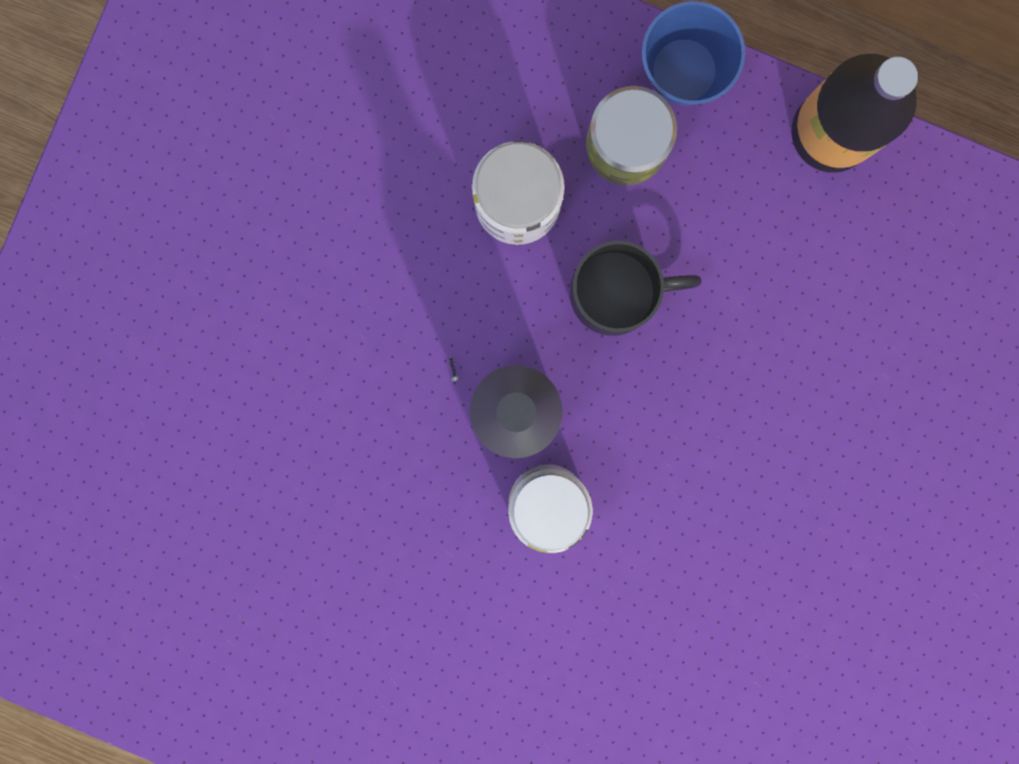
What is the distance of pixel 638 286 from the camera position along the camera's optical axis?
1.789 metres

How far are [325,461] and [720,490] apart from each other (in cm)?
36.0

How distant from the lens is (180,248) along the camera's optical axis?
1794mm

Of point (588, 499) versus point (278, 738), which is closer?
point (588, 499)

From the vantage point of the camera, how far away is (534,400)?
155.9 centimetres

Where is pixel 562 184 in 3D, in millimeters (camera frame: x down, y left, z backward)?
(-167, -45, -1664)

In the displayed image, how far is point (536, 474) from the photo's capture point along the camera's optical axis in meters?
1.660

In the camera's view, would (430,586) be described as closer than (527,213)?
No

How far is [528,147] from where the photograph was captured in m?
1.646

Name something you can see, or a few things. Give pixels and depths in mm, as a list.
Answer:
- cup (693, 53): 1791 mm
- bottle (855, 111): 1575 mm

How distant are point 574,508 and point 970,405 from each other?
15.91 inches

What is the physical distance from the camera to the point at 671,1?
2.555m

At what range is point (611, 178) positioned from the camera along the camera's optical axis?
5.793 feet

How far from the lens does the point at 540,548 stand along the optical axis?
1.642 m

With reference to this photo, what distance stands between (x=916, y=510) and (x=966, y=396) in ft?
0.374

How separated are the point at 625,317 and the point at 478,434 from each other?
250 millimetres

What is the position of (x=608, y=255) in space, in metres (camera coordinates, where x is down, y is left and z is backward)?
(-0.115, -0.090, -1.790)

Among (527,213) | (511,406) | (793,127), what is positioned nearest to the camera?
(511,406)
